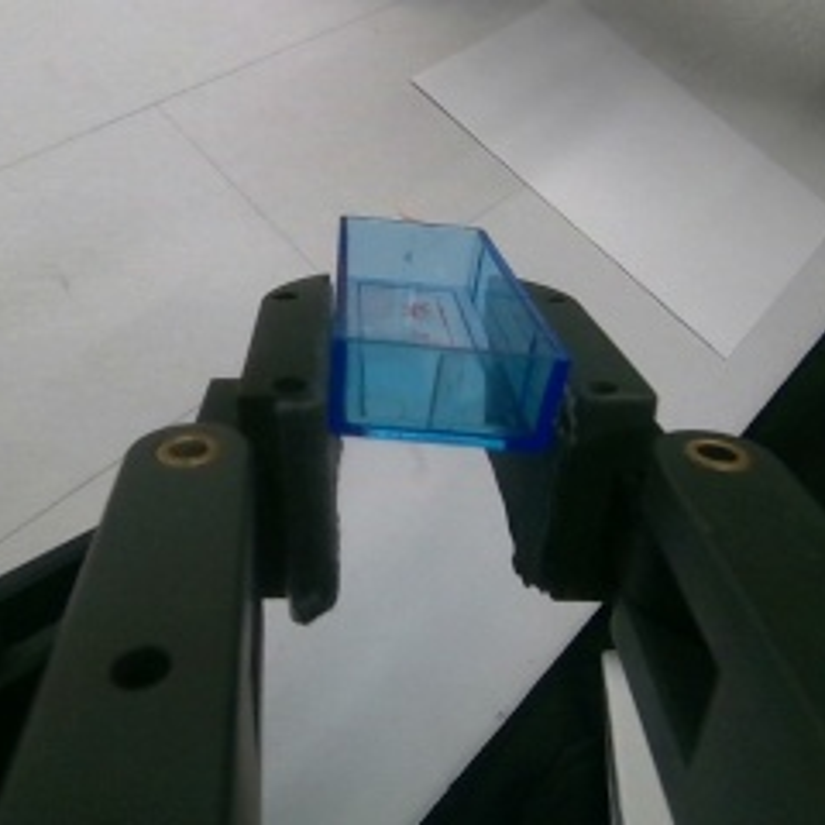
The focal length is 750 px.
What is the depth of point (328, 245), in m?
0.226
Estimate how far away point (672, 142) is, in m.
0.290
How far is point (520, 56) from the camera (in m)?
0.291
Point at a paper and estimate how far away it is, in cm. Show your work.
Position in the image: (685, 204)
Opposite edges: (490, 43), (781, 285)
Apparent size = √((781 − 490)² + (285 − 43)²) = 378 px
True size ≈ 14.3 cm
Depth = focal length × true size ÷ apparent size = 750 × 14.3 ÷ 378 = 28.4 cm
